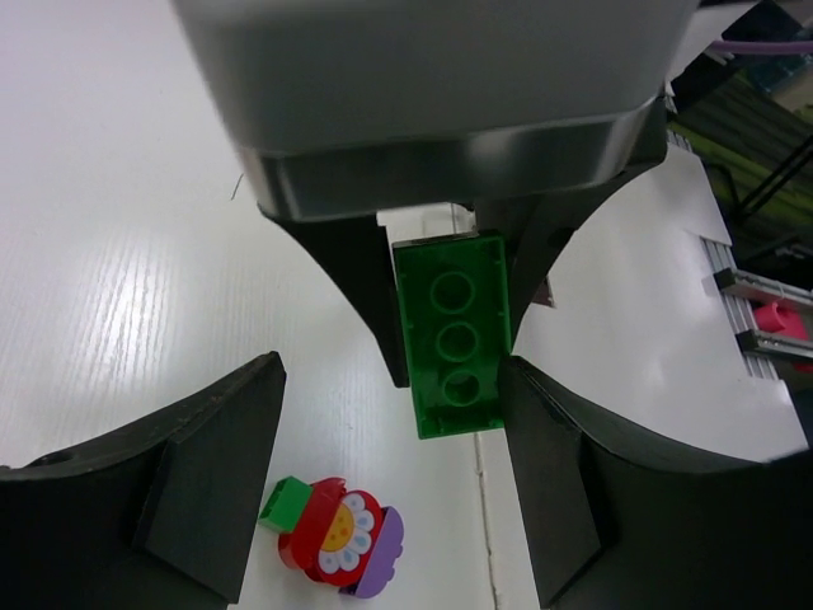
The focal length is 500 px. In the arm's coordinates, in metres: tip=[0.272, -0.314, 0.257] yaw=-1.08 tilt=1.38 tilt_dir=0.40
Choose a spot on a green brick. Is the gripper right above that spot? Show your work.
Green brick: at (452, 337)
Where the gripper would land: (247, 485)
Gap right in the picture ≈ 0.018 m
Gap up in the picture ≈ 0.011 m
Picture right, in the arm's axes = (cos(yaw), sin(yaw)) = (cos(-1.08), sin(-1.08)) = (0.471, -0.882)
Picture up, in the arm's axes = (-sin(yaw), cos(yaw)) = (0.882, 0.471)
Move = gap right * picture right + gap up * picture up = 0.018 * (0.471, -0.882) + 0.011 * (0.882, 0.471) = (0.018, -0.011) m
Target = tip + move = (0.272, -0.314) + (0.018, -0.011) = (0.290, -0.325) m
Distance to move = sqrt(0.018^2 + (-0.011)^2) = 0.021 m
Lined up (within 0.02 m)? 0.021 >= 0.02, so no
